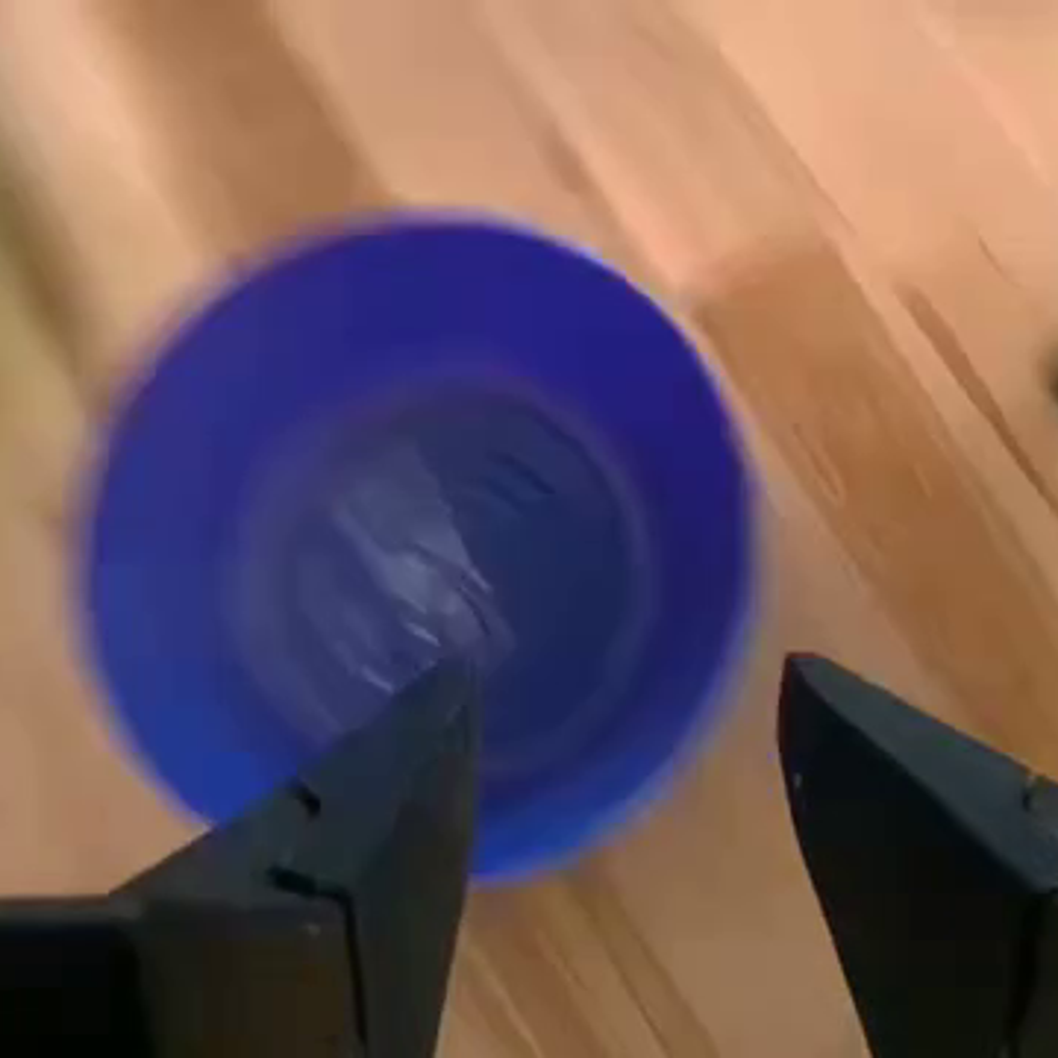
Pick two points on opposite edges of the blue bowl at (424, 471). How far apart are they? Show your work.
True span ≈ 11.9 cm
Edge pixels: (103, 472), (748, 604)
Span in the image = √((748 - 103)² + (604 - 472)²) = 658 px
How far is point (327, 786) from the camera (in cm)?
7.2
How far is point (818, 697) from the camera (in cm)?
9.0
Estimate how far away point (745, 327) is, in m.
0.226
